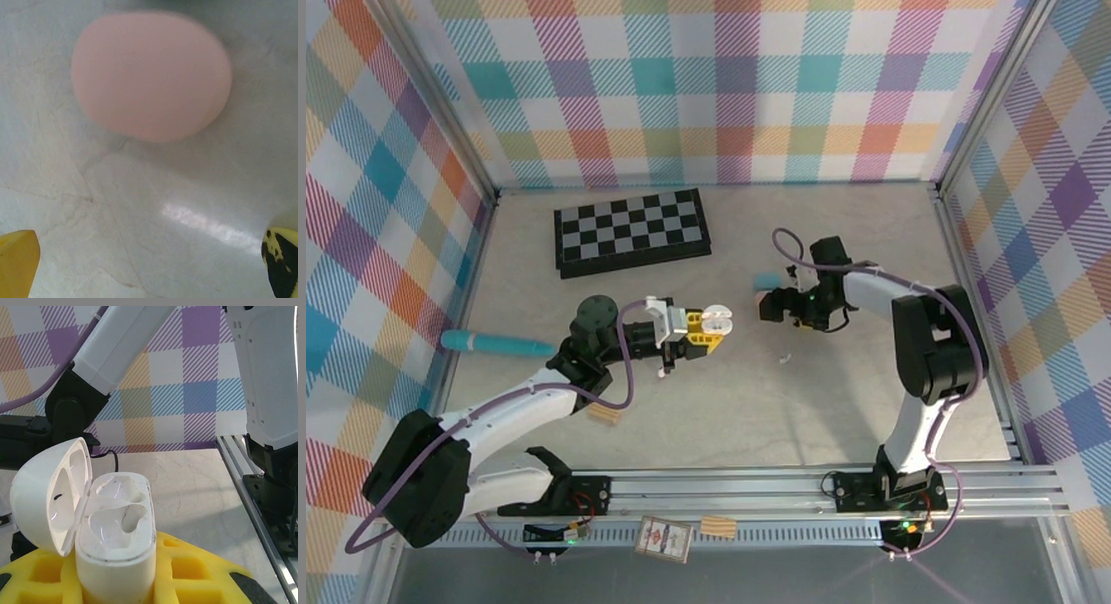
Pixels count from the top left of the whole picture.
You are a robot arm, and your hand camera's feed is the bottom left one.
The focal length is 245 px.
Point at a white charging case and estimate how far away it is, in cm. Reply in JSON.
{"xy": [116, 554], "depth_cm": 5.3}
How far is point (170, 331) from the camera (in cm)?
60.1
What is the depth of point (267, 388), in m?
0.297
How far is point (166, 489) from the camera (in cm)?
51.9
